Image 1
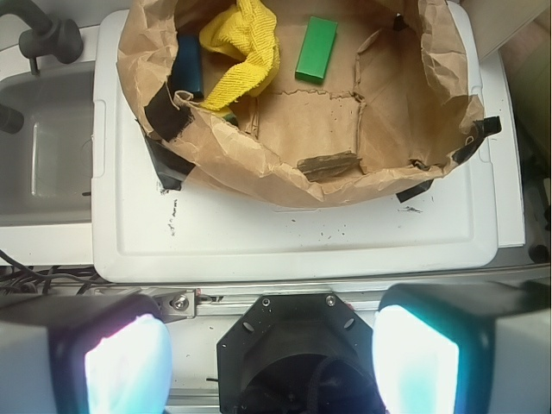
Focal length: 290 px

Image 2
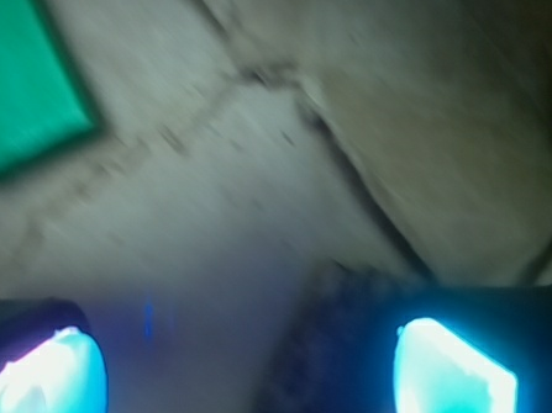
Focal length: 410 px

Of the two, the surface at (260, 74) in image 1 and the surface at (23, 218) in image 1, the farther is the surface at (23, 218) in image 1.
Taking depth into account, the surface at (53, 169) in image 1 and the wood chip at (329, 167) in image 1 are three hundred millimetres apart.
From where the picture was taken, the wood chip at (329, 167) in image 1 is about two hundred eighty-eight millimetres away.
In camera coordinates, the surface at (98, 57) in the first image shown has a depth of three hundred millimetres.
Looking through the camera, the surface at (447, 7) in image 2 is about one hundred ten millimetres away.
